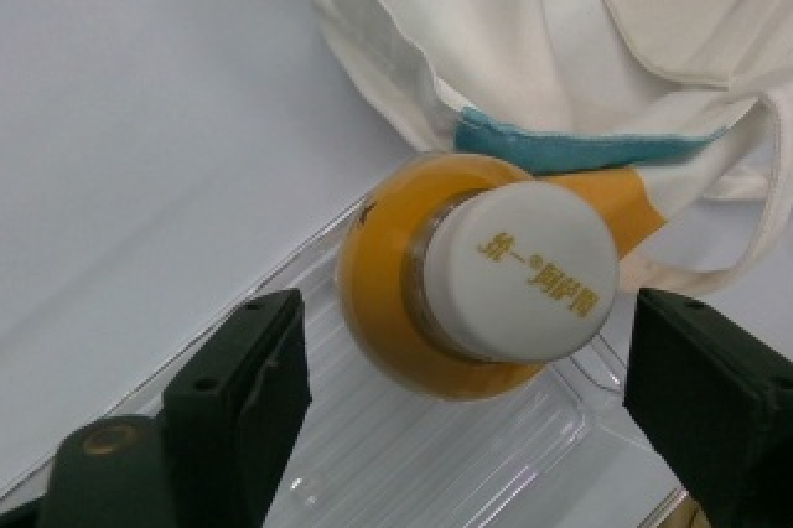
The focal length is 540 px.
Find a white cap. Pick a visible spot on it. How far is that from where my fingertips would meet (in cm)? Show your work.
Where the fingertips would meet: at (465, 323), depth ≈ 11.2 cm
White cap: at (519, 256), depth ≈ 8.6 cm
Forward = object depth − fingertip depth = 8.6 − 11.2 = -2.6 cm
Right of the fingertips ≈ 0.6 cm
Down from the fingertips ≈ -1.2 cm
Distance = √(forward² + right² + down²) = √((-2.6)² + 0.6² + (-1.2)²) = 2.9 cm
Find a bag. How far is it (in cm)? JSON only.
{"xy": [556, 83], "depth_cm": 19.2}
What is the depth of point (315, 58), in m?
0.245
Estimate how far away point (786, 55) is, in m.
0.205
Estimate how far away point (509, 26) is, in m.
0.185
